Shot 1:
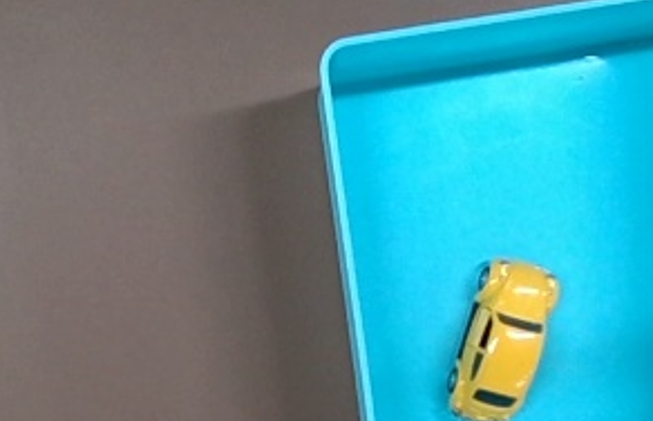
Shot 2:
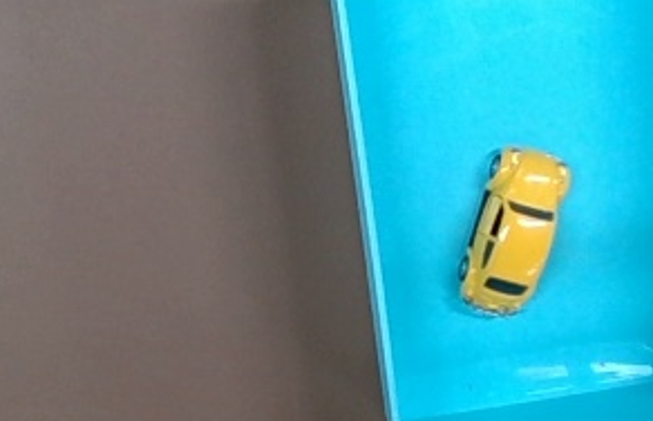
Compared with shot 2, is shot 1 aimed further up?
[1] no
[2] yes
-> 2
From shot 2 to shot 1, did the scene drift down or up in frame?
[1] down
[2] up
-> 1
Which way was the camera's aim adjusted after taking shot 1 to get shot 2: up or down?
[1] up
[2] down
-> 2
